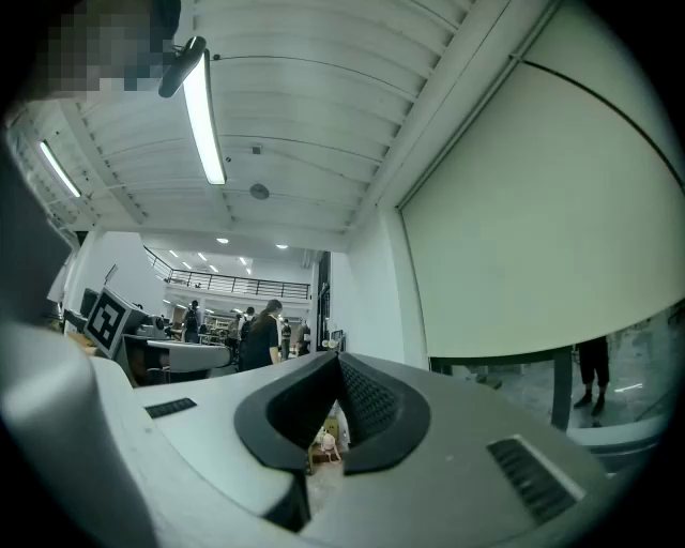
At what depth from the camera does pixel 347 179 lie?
1520 mm

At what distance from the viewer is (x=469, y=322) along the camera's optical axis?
2.498ft

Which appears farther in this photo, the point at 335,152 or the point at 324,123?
the point at 335,152

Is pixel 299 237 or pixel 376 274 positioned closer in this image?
pixel 376 274

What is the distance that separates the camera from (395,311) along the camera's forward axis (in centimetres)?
117.7

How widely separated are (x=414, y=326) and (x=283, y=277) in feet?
12.037

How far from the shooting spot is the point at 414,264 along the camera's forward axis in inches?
50.59

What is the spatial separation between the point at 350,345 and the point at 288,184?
2.029 m

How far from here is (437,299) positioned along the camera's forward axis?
1023mm

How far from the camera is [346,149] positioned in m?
1.221

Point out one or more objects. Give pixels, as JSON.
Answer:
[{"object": "blind", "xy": [535, 236]}]

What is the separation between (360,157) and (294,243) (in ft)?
4.528

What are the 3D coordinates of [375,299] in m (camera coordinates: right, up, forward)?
(0.331, -0.240, 1.506)

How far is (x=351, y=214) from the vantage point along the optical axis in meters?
2.012

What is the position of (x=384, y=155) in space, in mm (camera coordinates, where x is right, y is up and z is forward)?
(408, 1085, 1263)

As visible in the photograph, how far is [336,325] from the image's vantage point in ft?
8.718

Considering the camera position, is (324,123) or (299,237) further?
(299,237)

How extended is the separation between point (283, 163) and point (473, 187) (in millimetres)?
1555
